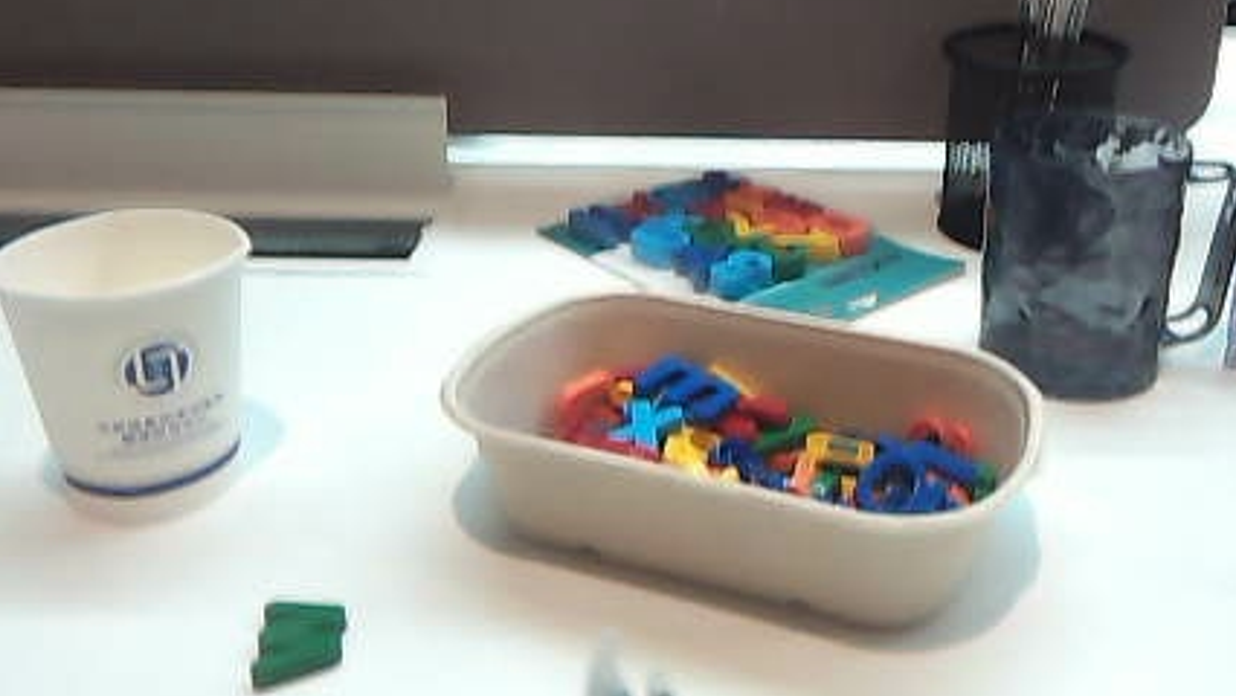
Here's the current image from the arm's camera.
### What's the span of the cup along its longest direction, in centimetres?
9.6 cm

